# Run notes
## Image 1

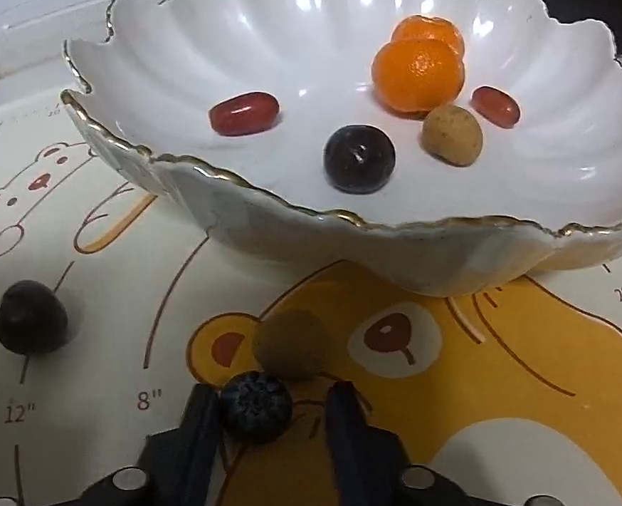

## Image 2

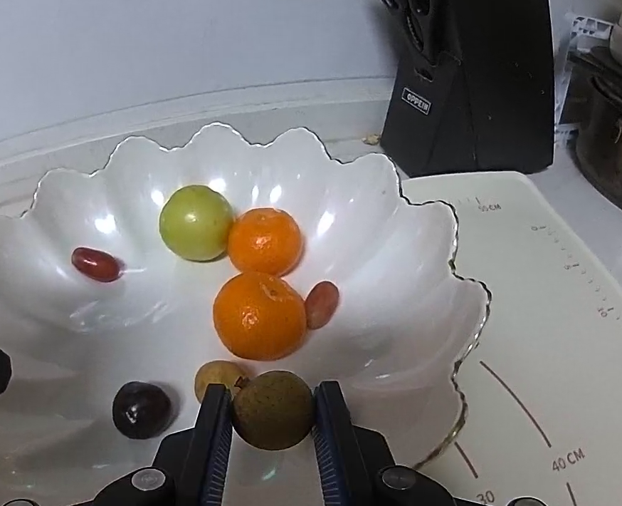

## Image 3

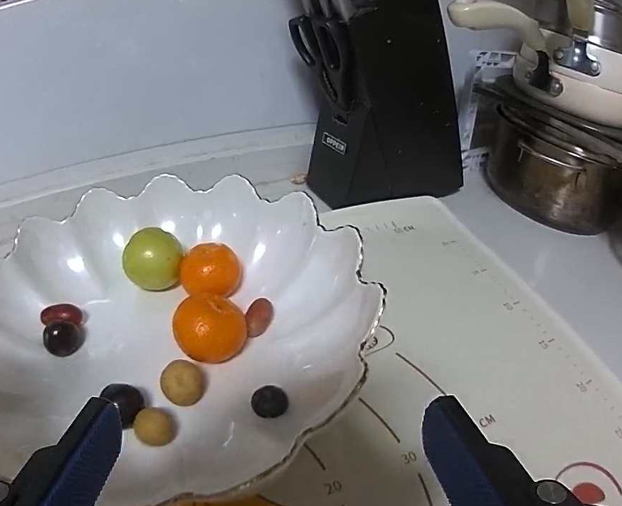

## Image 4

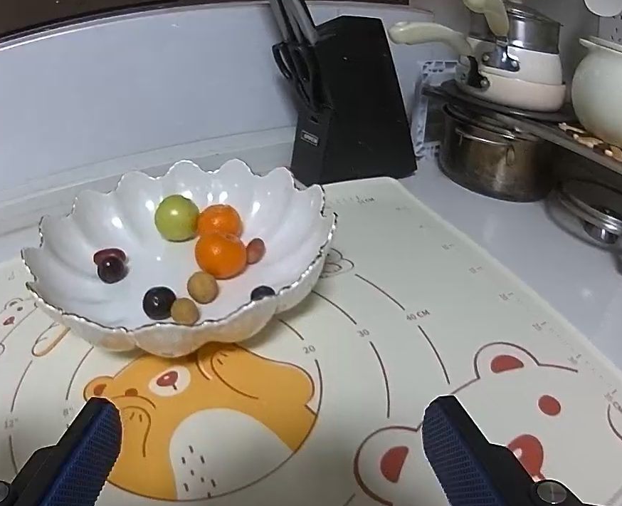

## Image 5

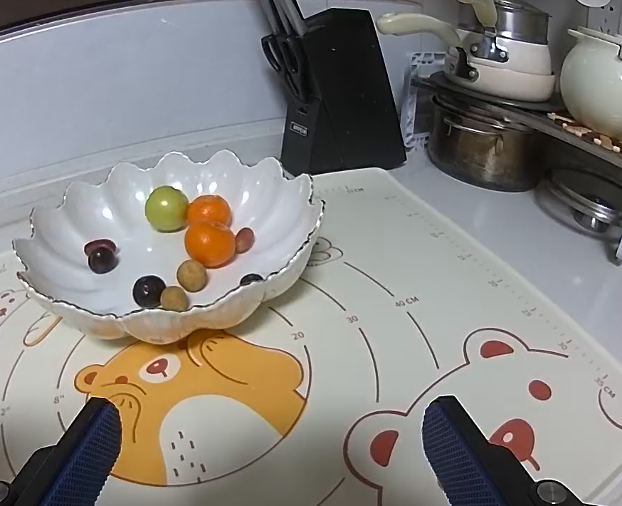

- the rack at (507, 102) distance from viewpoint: 527 millimetres
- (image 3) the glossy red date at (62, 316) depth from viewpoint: 279 millimetres
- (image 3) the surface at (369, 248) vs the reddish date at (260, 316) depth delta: 112 millimetres
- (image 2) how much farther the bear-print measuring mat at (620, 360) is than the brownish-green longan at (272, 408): 130 millimetres
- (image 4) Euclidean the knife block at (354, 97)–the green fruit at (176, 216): 267 millimetres
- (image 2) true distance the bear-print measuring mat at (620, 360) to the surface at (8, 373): 347 millimetres
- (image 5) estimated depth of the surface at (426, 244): 467 millimetres
